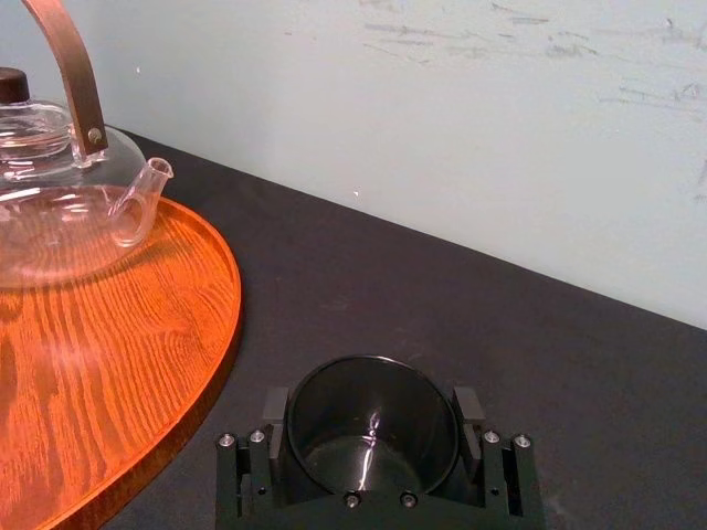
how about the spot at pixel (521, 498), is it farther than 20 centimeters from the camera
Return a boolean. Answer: False
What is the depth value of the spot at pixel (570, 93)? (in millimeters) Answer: Around 301 millimeters.
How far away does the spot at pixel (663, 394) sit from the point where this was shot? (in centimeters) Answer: Around 26.6 centimeters.
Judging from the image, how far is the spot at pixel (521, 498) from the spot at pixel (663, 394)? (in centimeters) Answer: Around 18.7 centimeters.
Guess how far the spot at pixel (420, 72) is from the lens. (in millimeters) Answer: Around 343 millimeters.
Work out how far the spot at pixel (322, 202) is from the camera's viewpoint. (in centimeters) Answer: Around 42.7 centimeters.
